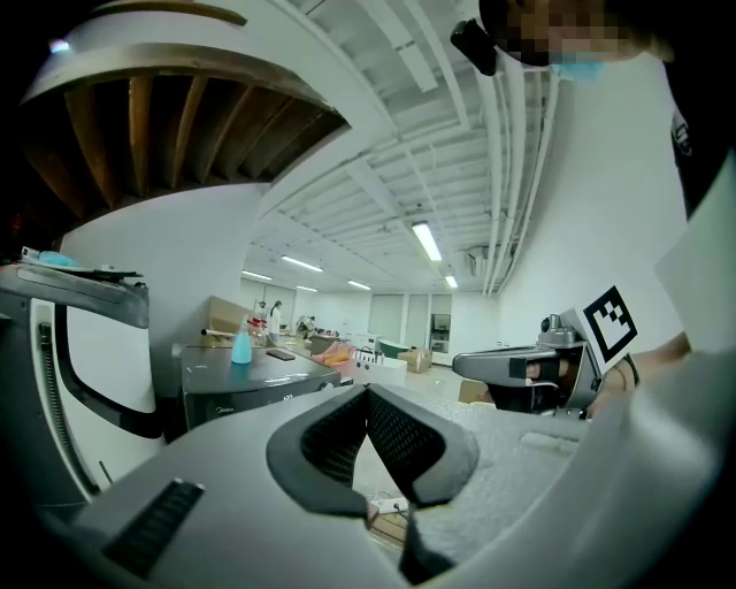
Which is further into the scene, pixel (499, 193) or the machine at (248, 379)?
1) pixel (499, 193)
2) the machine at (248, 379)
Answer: 1
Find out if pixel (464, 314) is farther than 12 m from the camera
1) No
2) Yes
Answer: 1
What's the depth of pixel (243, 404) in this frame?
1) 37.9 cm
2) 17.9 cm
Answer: 1
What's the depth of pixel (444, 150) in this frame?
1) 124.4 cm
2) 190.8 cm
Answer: 1
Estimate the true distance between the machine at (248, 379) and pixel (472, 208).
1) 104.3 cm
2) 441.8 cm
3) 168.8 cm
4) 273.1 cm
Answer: 4
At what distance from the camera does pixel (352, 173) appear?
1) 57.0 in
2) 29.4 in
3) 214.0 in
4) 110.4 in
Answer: 1
